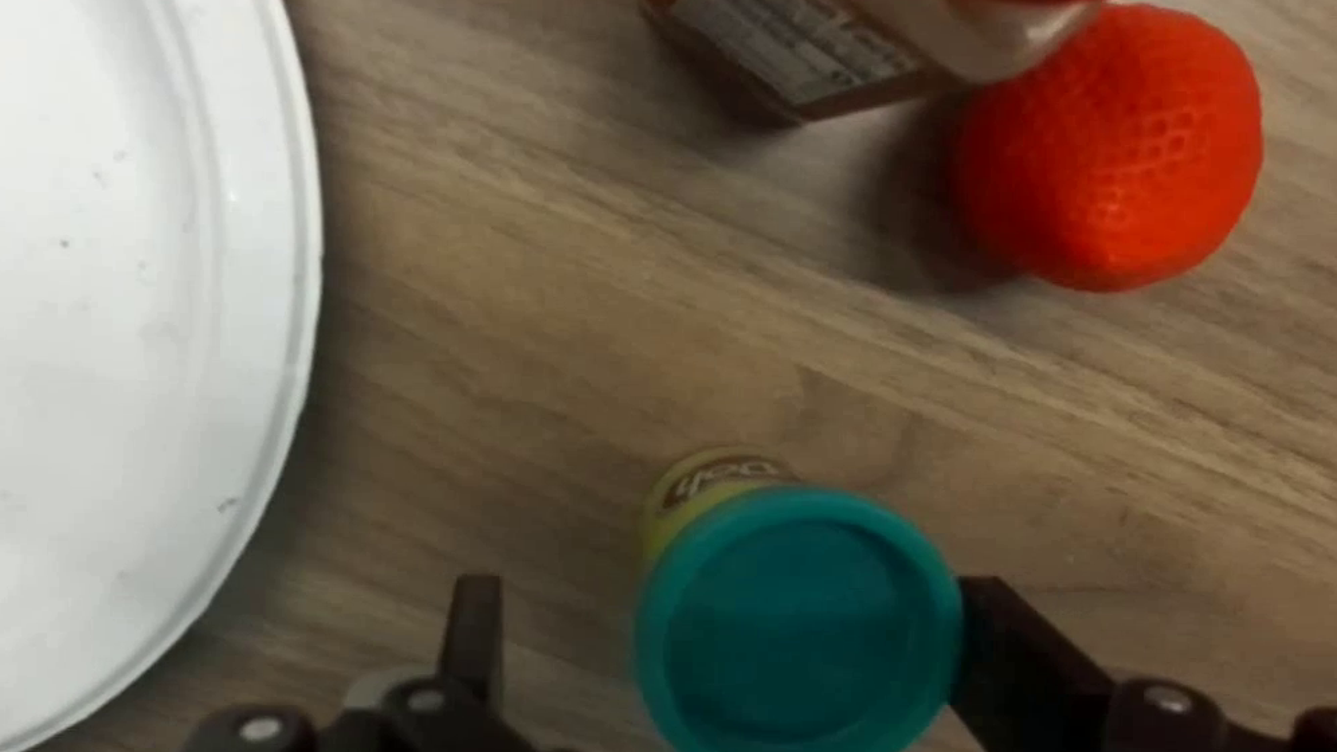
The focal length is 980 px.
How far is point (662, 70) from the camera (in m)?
0.178
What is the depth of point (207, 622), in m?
0.206
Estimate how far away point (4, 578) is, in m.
0.197
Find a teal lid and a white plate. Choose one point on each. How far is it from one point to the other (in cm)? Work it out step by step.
Teal lid: pixel (802, 591), depth: about 15.4 cm
White plate: pixel (2, 199), depth: about 17.9 cm
Gap across the image: about 15.5 cm
Depth gap = 17.9 - 15.4 = 2.5 cm
Total distance = sqrt(gap across the image^2 + depth gap^2) = sqrt(15.5^2 + 2.5^2) = 15.7 cm
